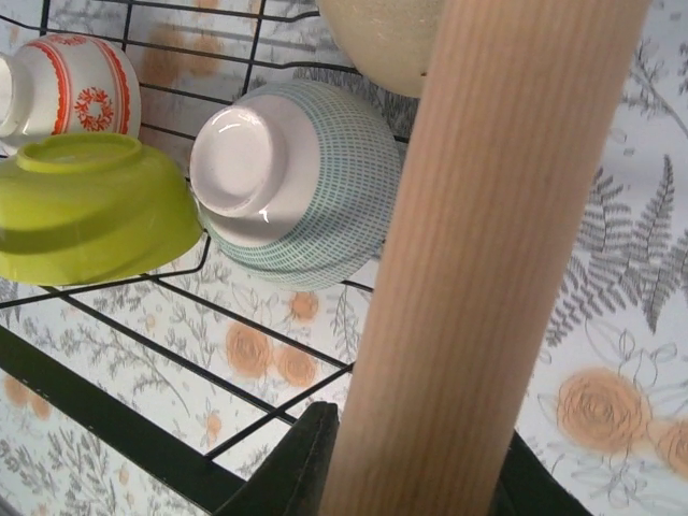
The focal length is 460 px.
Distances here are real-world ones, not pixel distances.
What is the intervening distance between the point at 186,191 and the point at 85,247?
0.06 metres

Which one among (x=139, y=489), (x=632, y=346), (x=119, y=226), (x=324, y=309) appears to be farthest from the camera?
(x=139, y=489)

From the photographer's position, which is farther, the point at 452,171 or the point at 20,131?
the point at 20,131

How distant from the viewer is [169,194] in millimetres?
249

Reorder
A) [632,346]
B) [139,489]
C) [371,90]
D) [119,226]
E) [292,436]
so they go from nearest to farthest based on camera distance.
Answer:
[292,436] → [632,346] → [119,226] → [371,90] → [139,489]

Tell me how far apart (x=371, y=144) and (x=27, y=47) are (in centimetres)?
24.2

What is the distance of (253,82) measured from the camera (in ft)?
1.00

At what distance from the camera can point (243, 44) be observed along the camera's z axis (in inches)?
12.17

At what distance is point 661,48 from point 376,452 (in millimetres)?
226

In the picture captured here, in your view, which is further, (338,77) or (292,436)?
(338,77)

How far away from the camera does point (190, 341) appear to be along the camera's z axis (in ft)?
1.12

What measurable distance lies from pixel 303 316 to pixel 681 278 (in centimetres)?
20.3

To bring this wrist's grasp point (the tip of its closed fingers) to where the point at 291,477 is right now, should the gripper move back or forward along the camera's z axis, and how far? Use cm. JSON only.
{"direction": "back", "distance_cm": 3.5}

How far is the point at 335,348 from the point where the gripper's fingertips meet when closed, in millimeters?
189

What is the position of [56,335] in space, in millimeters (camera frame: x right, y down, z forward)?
(-254, 69, 424)

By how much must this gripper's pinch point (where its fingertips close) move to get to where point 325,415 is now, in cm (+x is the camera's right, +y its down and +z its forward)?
(-1.2, -0.7, -1.4)

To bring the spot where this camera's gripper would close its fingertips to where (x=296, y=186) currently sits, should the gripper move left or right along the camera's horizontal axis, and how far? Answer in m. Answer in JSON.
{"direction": "left", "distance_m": 0.029}

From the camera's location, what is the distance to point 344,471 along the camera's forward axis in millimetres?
60

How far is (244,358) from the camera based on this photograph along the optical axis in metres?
0.32

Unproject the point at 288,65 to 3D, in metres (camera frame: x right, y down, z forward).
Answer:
(-0.034, -0.121, 0.292)

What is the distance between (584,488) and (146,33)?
40.9 cm

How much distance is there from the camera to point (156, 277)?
0.35m

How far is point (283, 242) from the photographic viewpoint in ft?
0.69

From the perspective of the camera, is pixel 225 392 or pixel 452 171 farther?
pixel 225 392

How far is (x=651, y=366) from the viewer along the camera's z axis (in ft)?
0.66

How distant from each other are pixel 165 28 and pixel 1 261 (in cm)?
20.6

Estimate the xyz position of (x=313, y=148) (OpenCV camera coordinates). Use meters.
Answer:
(-0.013, -0.047, 0.201)
